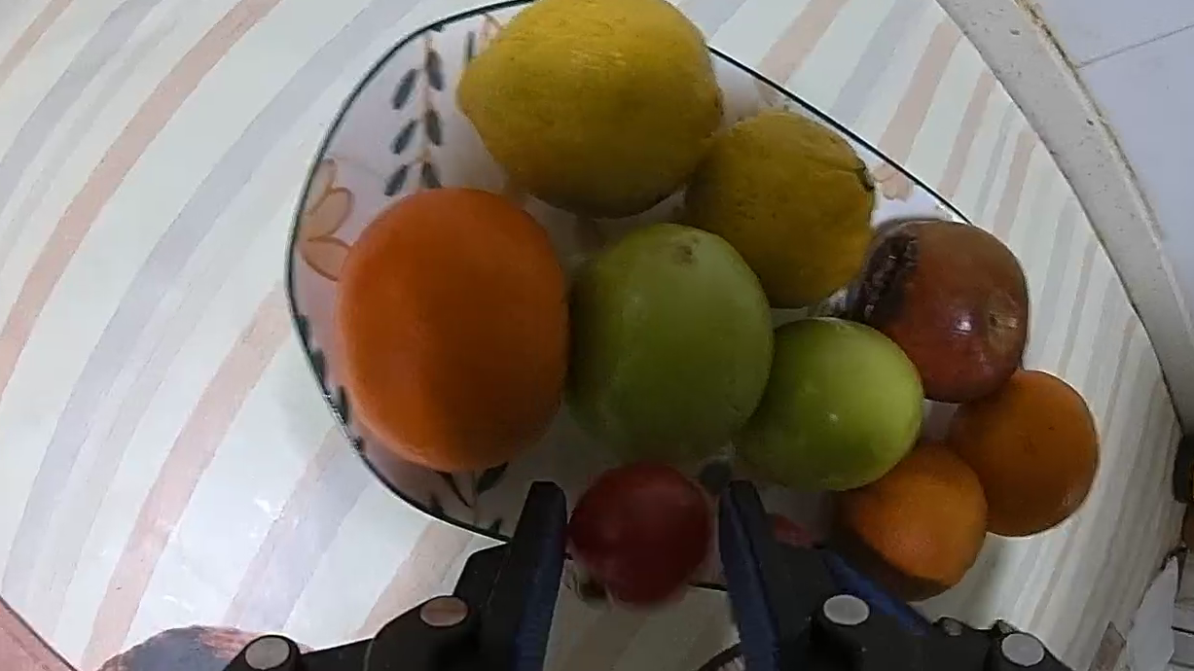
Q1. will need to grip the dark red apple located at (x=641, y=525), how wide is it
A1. 30 millimeters.

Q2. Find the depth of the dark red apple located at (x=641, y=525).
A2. 122 millimeters.

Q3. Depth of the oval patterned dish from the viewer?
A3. 149 millimeters.

